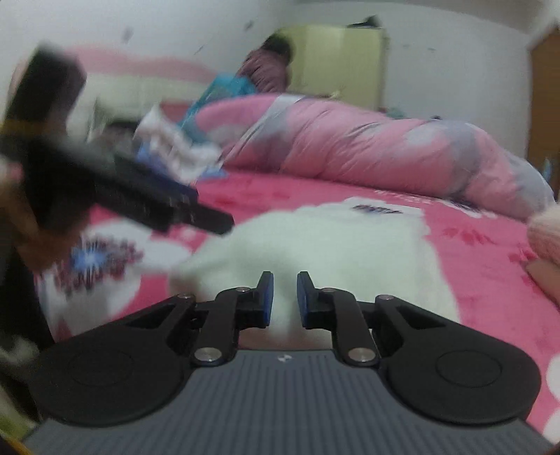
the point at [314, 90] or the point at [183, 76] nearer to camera point at [183, 76]
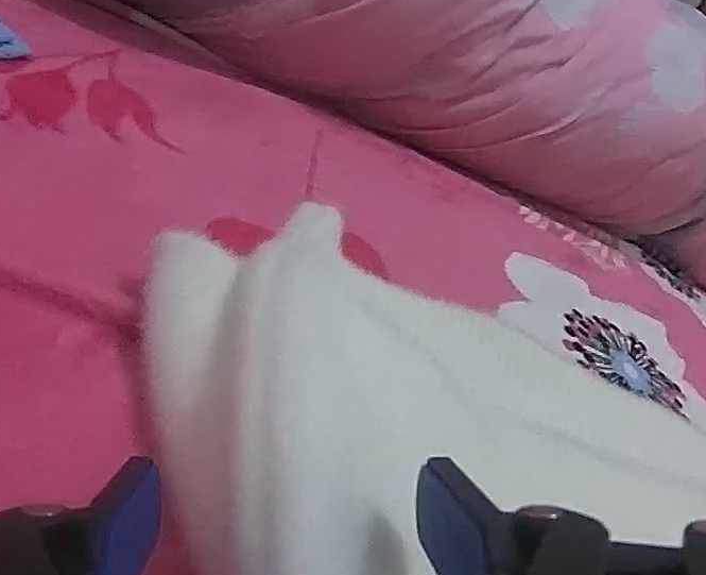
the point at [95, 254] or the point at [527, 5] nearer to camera point at [95, 254]
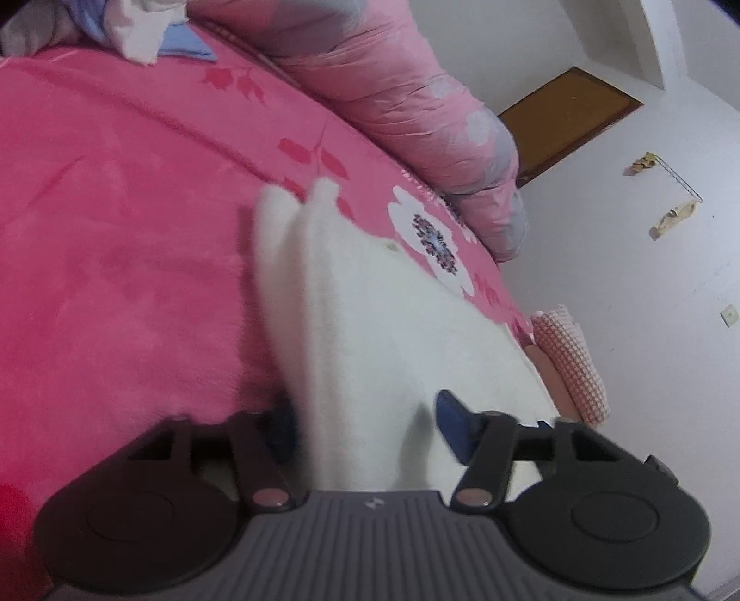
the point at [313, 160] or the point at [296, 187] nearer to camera point at [296, 187]
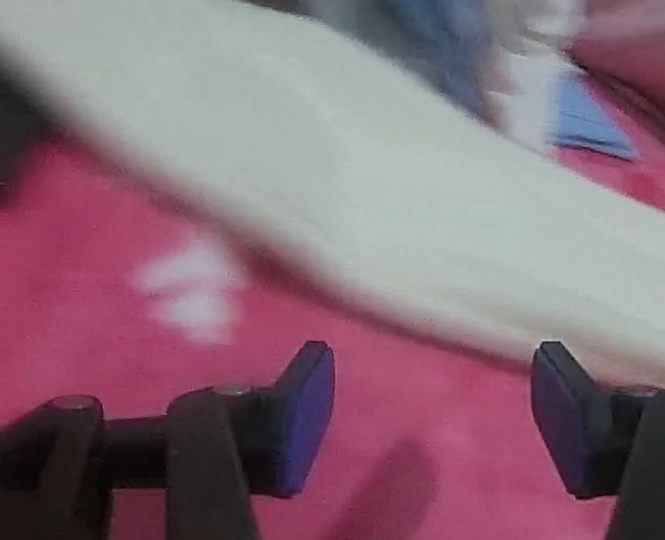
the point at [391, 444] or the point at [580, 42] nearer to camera point at [391, 444]
